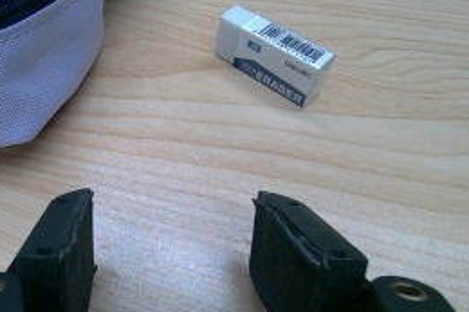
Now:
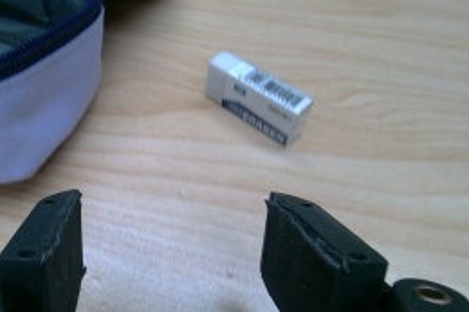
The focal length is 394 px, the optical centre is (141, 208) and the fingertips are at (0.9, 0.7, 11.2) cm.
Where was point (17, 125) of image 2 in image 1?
[15, 81]
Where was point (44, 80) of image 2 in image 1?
[43, 32]
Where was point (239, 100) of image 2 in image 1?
[252, 57]
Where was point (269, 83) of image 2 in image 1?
[287, 38]
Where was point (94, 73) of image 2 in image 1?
[96, 30]
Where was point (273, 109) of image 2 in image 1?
[290, 65]
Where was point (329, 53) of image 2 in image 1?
[347, 8]
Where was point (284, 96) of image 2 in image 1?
[303, 51]
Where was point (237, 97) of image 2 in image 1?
[251, 54]
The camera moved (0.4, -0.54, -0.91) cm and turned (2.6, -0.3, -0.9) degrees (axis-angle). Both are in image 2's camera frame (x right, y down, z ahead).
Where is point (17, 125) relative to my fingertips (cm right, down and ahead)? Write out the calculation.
Match in image 1: (15, 81)
Lens distortion: small
Corrected for the turn = (15, 81) rotated by (-2.6, 0.3, 0.9) degrees = (21, 99)
Parallax in y = 99 - 125 = -26 px
Pixels from centre = 99 - 208 = -109 px
Depth = (focal length × move down - pixels from centre × move ahead) / parallax = (394 × (-0.54) - (-109) × (-0.91)) / (-26) = (-212.76 - 99.19) / (-26) = -311.95 / (-26) = 12.0 cm
Right of the camera = (x - centre x) × depth / focal length = (17 - 141) × 12.0 / 394 = -3.8 cm
Down from the camera = (y - centre y) × depth / focal length = (125 - 208) × 12.0 / 394 = -2.5 cm
Offset = (right, down, depth) - fingertips = (-3.8, -2.5, 12.0) - (0.9, 0.7, 11.2) = (-4.7, -3.2, 0.8) cm
Between the fingers? no
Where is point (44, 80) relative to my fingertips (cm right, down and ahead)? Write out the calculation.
Match in image 1: (43, 32)
Lens distortion: small
Corrected for the turn = (43, 32) rotated by (-2.6, 0.3, 0.9) degrees = (50, 52)
Parallax in y = 52 - 80 = -28 px
Pixels from centre = 52 - 208 = -156 px
Depth = (focal length × move down - pixels from centre × move ahead) / parallax = (394 × (-0.54) - (-156) × (-0.91)) / (-28) = (-212.76 - 141.96) / (-28) = -354.72 / (-28) = 12.7 cm
Right of the camera = (x - centre x) × depth / focal length = (44 - 141) × 12.7 / 394 = -3.1 cm
Down from the camera = (y - centre y) × depth / focal length = (80 - 208) × 12.7 / 394 = -4.1 cm
Offset = (right, down, depth) - fingertips = (-3.1, -4.1, 12.7) - (0.9, 0.7, 11.2) = (-4.0, -4.8, 1.5) cm
Between the fingers? no
